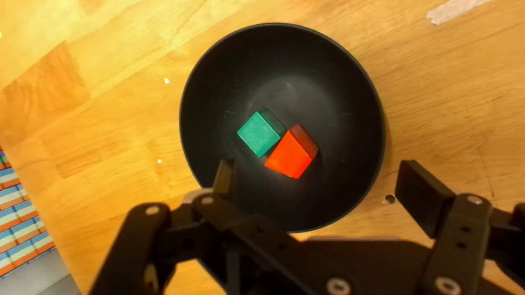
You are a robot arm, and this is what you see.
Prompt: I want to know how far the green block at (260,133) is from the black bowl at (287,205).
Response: about 3 inches

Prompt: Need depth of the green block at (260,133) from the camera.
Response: about 11 inches

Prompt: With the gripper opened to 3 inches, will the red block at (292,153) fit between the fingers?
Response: yes

